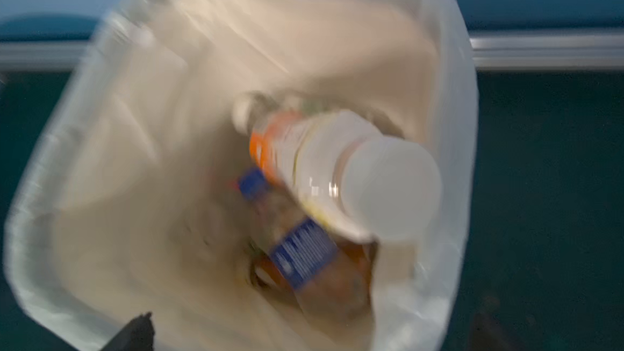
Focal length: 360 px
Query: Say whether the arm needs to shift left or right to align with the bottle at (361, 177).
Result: right
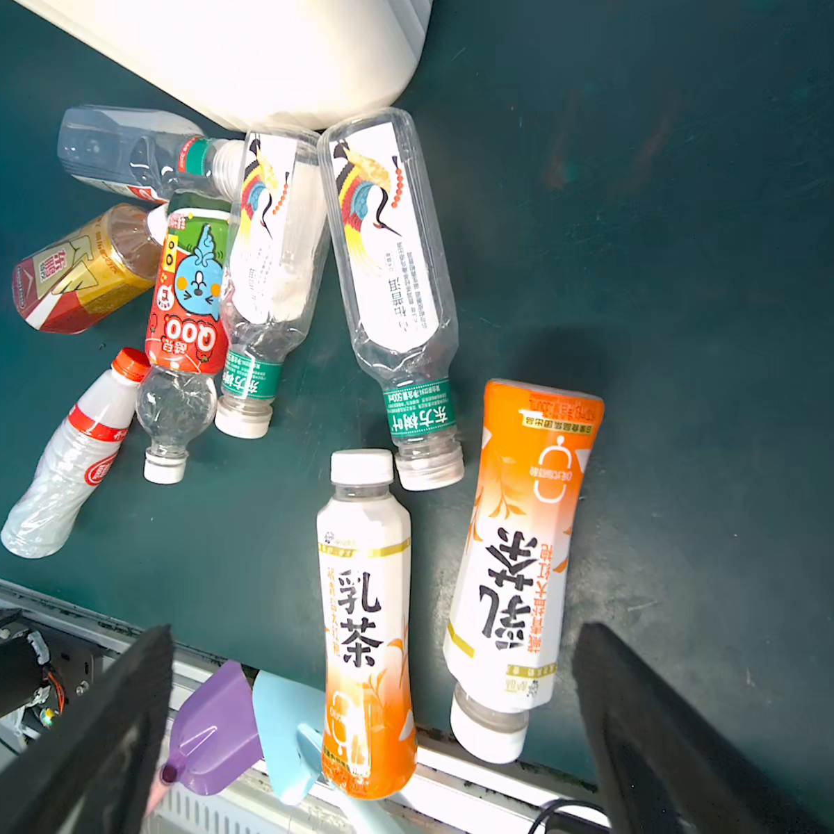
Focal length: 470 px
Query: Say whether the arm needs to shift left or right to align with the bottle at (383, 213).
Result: right
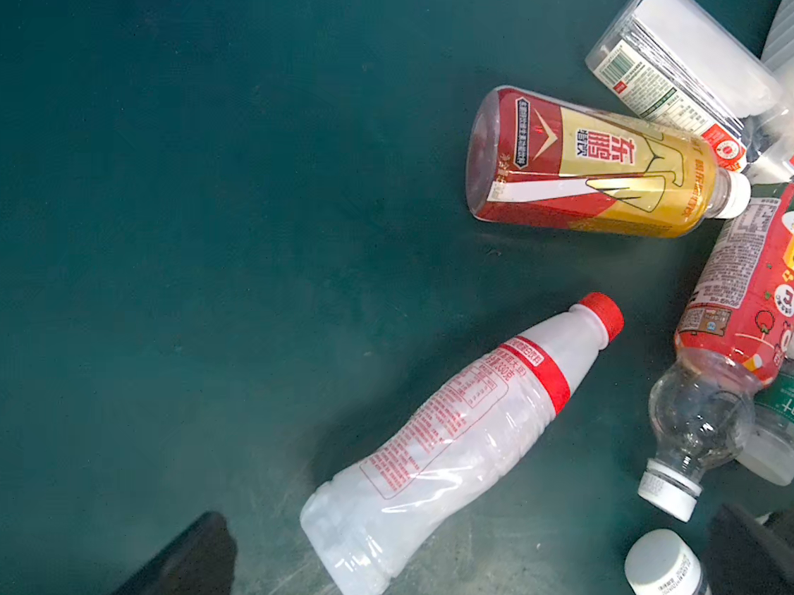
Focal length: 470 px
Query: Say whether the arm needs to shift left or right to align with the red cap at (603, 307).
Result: right
